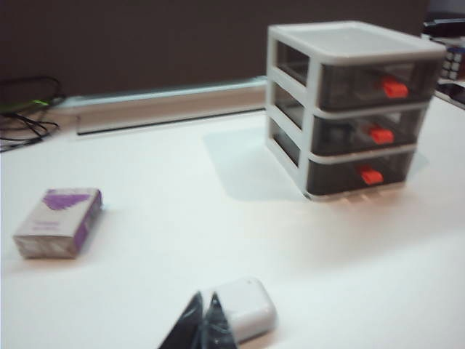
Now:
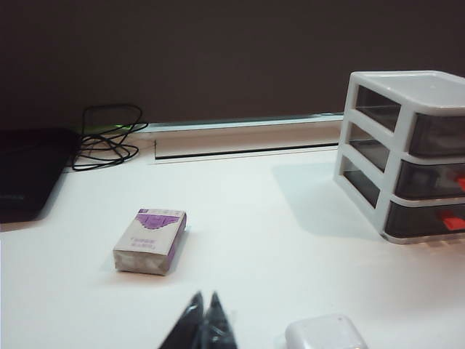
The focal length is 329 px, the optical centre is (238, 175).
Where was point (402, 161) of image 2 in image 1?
[314, 117]
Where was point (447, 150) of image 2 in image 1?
[358, 103]
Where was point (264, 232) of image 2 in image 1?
[188, 202]
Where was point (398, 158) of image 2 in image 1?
[311, 114]
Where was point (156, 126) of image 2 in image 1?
[80, 99]
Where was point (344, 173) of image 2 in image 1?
[274, 136]
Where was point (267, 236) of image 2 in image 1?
[191, 206]
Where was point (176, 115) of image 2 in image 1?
[102, 87]
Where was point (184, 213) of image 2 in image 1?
[97, 190]
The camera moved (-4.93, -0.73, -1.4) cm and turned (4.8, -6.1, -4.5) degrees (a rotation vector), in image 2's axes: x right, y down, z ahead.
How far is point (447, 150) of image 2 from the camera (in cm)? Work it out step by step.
Match in image 1: (358, 103)
Lens distortion: small
With the camera's turn undone = (358, 103) rotated by (-4.8, 6.1, 4.5) degrees = (402, 140)
Shift in x = 402 − 447 = -45 px
Pixels from centre = 402 − 238 = 164 px
Depth = (focal length × move right − pixels from centre × move ahead) ÷ shift = (329 × (-4.93) − 164 × (-1.4)) ÷ (-45) = (-1621.97 − (-229.6)) ÷ (-45) = -1392.37 ÷ (-45) = 30.9 cm
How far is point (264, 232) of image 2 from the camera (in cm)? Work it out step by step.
Match in image 1: (188, 202)
Lens distortion: small
With the camera's turn undone = (188, 202) rotated by (-4.8, 6.1, 4.5) degrees = (220, 227)
Shift in x = 220 − 264 = -44 px
Pixels from centre = 220 − 238 = -18 px
Depth = (focal length × move right − pixels from centre × move ahead) ÷ shift = (329 × (-4.93) − (-18) × (-1.4)) ÷ (-44) = (-1621.97 − 25.2) ÷ (-44) = -1647.17 ÷ (-44) = 37.4 cm
